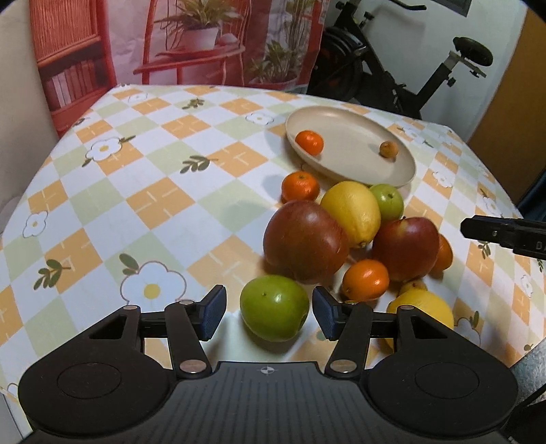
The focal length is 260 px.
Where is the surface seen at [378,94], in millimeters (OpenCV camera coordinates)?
(585, -720, 1127)

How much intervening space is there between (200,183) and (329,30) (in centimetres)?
135.7

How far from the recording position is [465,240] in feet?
0.91

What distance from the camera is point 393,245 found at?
0.20 meters

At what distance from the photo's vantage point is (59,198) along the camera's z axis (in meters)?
0.23

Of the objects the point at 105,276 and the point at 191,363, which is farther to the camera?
the point at 105,276

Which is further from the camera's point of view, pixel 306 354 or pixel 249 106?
pixel 249 106

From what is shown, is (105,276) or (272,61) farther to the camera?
(272,61)

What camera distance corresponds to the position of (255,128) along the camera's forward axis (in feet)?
1.16

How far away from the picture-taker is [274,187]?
282 mm

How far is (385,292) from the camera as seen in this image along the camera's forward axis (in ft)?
0.64

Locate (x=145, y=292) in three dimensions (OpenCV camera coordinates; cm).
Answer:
(-10.1, 5.0, 18.9)

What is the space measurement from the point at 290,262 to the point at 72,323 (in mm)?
190

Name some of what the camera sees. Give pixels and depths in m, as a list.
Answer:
- small tangerine (309,142): 0.301 m
- lemon (351,212): 0.209 m
- beige plate (355,161): 0.333 m
- small brown fruit (388,149): 0.340 m
- exercise bike (374,67): 1.040 m
- green fruit (275,307): 0.154 m

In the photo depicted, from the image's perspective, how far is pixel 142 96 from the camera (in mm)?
399

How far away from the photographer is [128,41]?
0.49 meters

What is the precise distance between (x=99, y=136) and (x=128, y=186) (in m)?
0.14

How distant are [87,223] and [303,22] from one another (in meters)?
1.23
